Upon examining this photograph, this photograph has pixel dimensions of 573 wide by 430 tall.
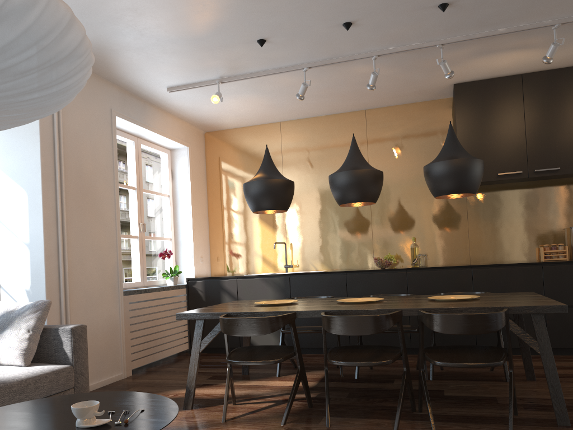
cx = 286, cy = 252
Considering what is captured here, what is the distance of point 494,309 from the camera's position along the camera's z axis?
9.55ft

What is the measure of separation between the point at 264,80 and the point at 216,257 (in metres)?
2.51

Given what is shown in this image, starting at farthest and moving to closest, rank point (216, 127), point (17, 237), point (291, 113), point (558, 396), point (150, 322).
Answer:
point (216, 127), point (291, 113), point (150, 322), point (17, 237), point (558, 396)

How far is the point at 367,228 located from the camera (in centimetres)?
590

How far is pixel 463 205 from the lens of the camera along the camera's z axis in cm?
558

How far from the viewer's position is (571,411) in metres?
3.04

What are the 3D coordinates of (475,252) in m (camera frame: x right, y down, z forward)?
(2.12, 0.01, 5.53)

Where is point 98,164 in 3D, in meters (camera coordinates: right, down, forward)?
(-1.70, -0.79, 4.46)

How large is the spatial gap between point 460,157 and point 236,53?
81.7 inches

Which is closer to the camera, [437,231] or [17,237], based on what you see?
[17,237]

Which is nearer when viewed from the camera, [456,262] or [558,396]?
[558,396]

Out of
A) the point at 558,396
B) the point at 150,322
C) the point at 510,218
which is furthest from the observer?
the point at 510,218

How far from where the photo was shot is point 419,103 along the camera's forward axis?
5.73 m

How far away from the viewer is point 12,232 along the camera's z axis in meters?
3.90

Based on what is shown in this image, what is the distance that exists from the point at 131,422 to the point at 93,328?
9.28ft

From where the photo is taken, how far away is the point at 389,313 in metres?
2.89

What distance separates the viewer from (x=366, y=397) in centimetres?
356

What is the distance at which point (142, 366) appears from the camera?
5.18 metres

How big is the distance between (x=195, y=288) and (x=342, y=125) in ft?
8.64

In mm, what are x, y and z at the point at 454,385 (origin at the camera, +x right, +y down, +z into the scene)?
(1281, 1018, 3782)

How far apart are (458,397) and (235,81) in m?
3.38

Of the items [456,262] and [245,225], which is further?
[245,225]

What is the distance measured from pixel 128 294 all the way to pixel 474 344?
11.2ft
